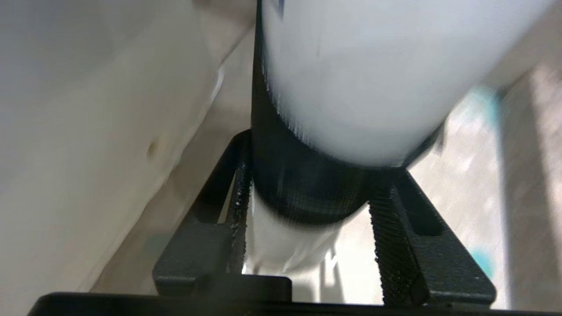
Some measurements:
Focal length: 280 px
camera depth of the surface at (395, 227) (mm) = 88
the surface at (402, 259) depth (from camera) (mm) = 81
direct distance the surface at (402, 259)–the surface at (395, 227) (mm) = 10
